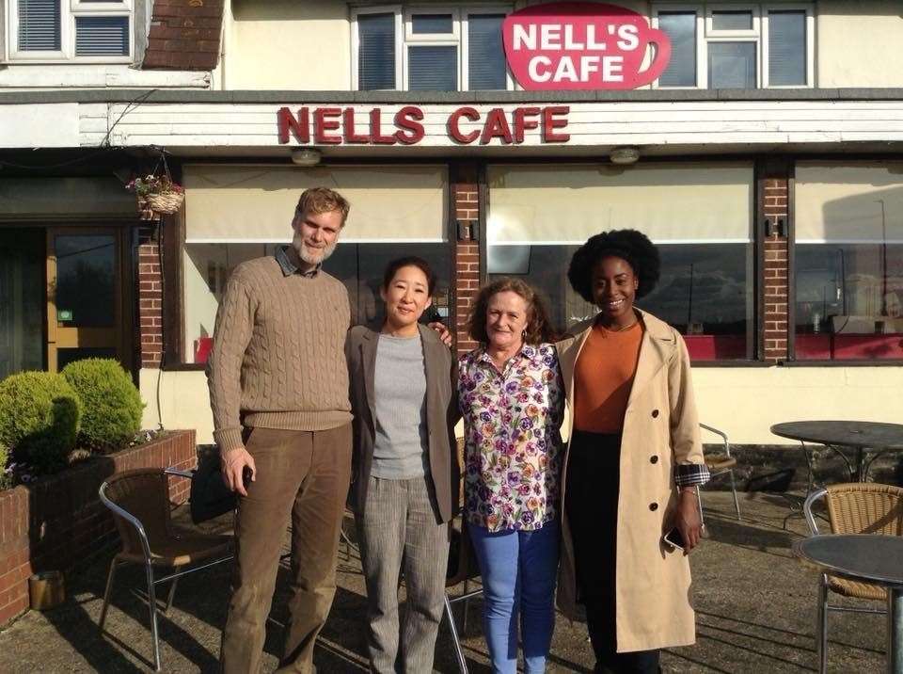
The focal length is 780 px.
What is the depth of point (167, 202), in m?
6.428
